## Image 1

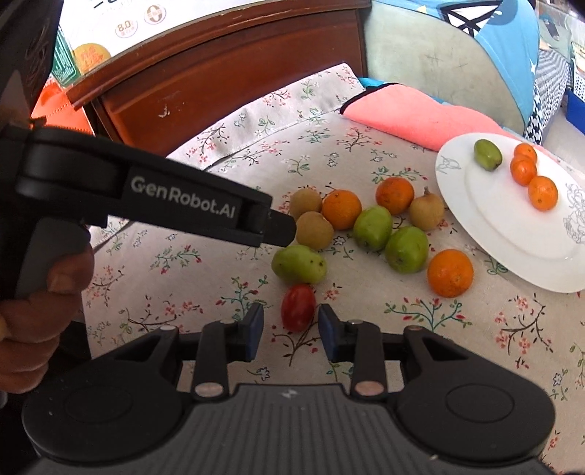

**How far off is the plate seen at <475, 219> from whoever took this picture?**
177 millimetres

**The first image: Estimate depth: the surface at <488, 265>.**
161 millimetres

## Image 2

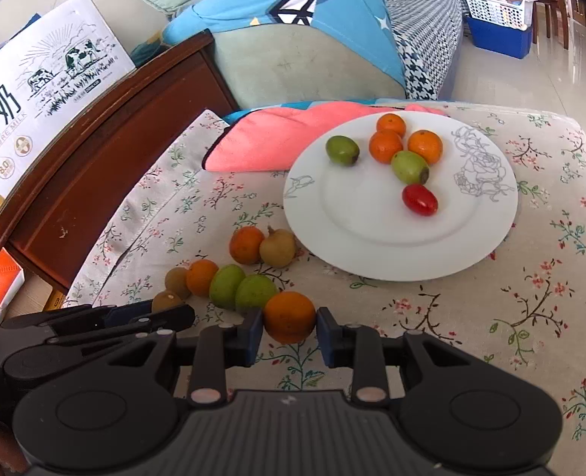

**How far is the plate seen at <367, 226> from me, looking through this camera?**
211 millimetres

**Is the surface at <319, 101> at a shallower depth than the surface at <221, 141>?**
No

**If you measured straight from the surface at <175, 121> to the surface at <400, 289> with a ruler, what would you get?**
419 millimetres

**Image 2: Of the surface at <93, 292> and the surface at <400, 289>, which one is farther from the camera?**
The surface at <93, 292>

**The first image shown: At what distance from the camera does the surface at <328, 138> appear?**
303 millimetres

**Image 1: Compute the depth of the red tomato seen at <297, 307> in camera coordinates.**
162 millimetres

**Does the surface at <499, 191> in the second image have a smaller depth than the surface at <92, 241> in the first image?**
Yes

